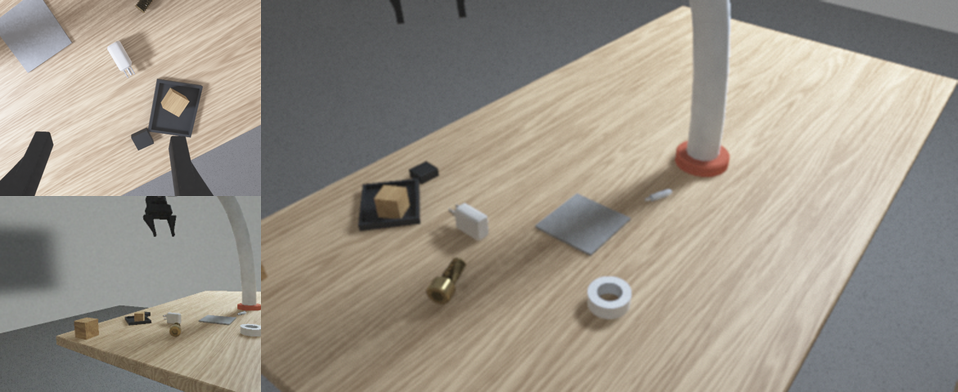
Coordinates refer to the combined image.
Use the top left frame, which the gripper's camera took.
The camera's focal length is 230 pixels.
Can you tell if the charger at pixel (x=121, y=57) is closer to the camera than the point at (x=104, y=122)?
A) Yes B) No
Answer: A) Yes
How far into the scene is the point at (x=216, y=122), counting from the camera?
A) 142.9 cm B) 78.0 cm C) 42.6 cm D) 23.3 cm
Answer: C) 42.6 cm
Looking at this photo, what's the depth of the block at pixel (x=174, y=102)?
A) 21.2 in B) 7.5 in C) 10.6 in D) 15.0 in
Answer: D) 15.0 in
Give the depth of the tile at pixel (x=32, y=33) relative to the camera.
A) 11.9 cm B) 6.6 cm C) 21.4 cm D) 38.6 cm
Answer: D) 38.6 cm
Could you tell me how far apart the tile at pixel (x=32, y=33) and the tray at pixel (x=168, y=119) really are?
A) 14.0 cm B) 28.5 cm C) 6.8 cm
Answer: B) 28.5 cm
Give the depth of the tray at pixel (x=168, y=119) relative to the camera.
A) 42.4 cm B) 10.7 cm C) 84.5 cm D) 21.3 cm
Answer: A) 42.4 cm
